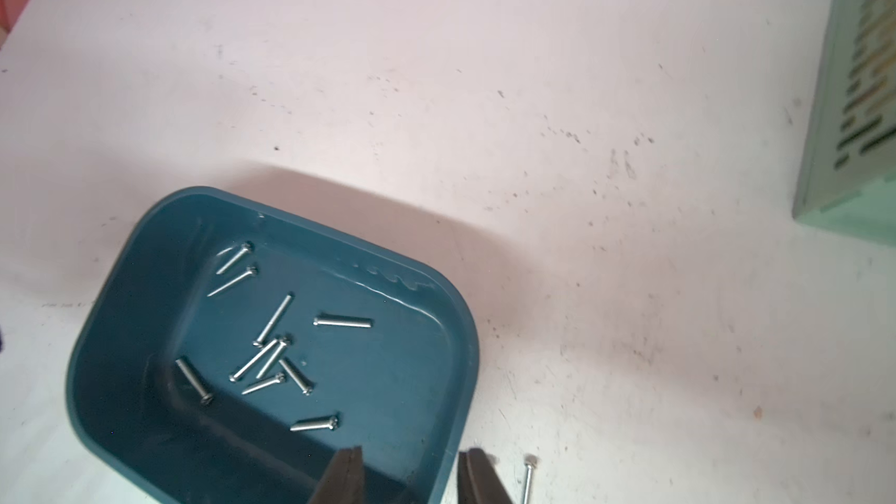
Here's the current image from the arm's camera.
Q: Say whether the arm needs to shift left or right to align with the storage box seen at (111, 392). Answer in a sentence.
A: The storage box seen at (111, 392) is positioned to the gripper's left.
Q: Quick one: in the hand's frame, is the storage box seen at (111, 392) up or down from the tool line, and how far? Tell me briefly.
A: Move the gripper 9.2 cm down.
